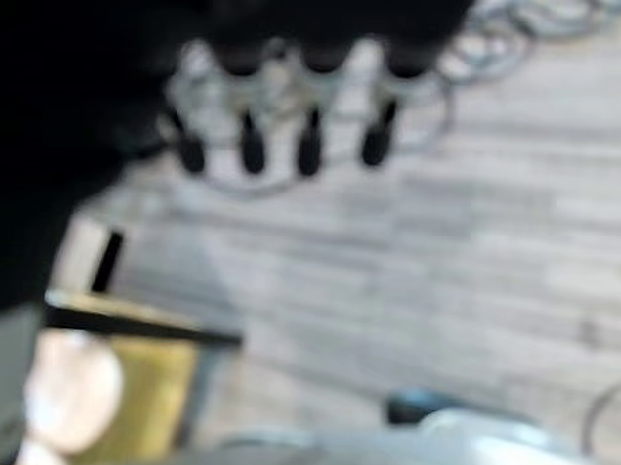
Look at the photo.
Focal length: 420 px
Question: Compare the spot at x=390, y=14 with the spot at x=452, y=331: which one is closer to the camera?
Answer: the spot at x=390, y=14

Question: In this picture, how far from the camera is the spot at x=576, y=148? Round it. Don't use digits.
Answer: sixty-six centimetres

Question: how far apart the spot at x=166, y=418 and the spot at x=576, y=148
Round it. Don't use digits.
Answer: seventy centimetres

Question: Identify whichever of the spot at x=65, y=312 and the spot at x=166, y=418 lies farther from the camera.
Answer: the spot at x=166, y=418

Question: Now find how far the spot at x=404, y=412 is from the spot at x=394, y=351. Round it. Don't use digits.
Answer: eight centimetres

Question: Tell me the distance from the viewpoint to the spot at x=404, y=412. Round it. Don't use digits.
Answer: fifty-eight centimetres

